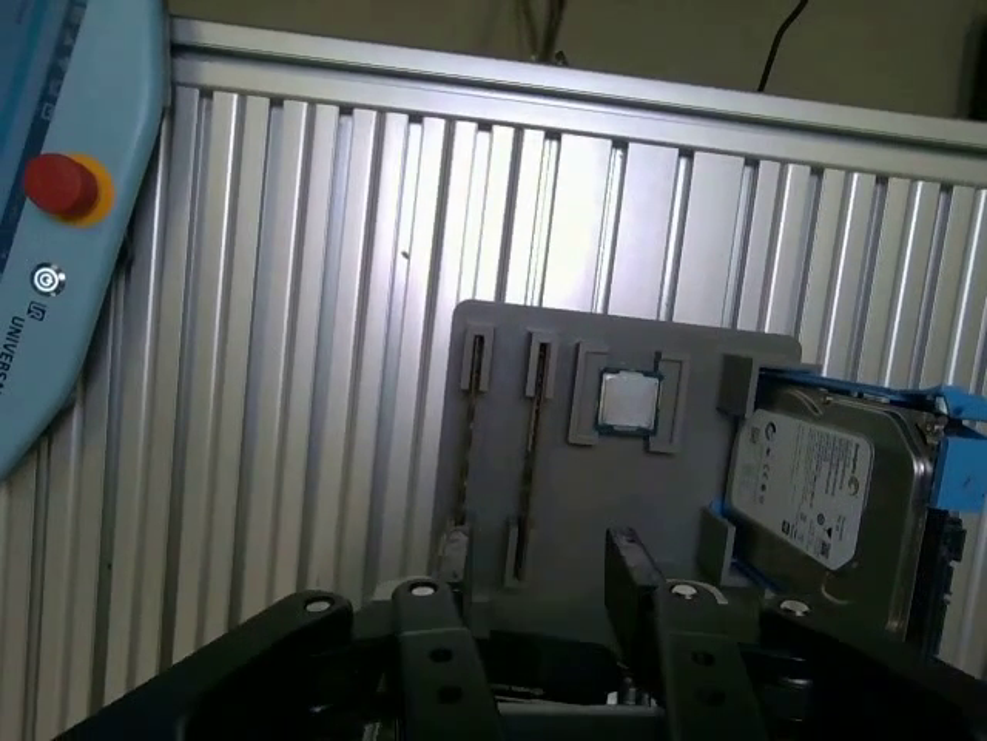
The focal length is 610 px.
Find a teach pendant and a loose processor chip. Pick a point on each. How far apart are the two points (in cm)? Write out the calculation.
Teach pendant: at (62, 232), depth: about 31.4 cm
Loose processor chip: at (625, 399), depth: about 34.5 cm
Offset in the image plane: about 31.2 cm
Depth offset = 34.5 - 31.4 = 3.1 cm
Distance = sqrt(offset in the image plane^2 + depth offset^2) = sqrt(31.2^2 + 3.1^2) = 31.4 cm
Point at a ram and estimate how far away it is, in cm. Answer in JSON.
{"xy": [528, 448], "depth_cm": 35.3}
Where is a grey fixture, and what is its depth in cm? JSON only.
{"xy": [617, 511], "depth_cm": 36.2}
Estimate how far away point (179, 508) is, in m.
0.365
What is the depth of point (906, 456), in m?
0.222
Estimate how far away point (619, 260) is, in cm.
35.7
